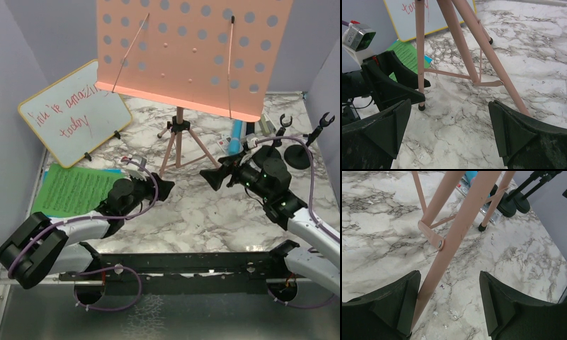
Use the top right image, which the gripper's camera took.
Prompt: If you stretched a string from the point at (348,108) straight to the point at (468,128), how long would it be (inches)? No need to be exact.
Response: ~18 in

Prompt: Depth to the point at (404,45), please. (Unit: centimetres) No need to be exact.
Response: ~63 cm

